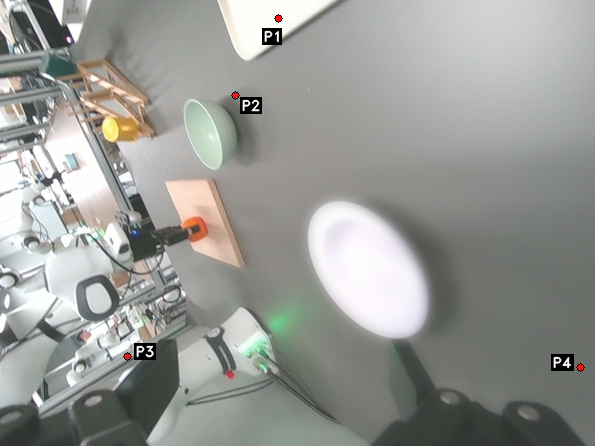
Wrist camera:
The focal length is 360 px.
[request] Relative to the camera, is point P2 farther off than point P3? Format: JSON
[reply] {"value": false}
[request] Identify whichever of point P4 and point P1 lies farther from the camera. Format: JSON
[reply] {"value": "point P1"}
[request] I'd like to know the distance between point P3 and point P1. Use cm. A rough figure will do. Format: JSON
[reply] {"value_cm": 150}
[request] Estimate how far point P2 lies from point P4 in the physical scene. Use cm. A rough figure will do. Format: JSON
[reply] {"value_cm": 61}
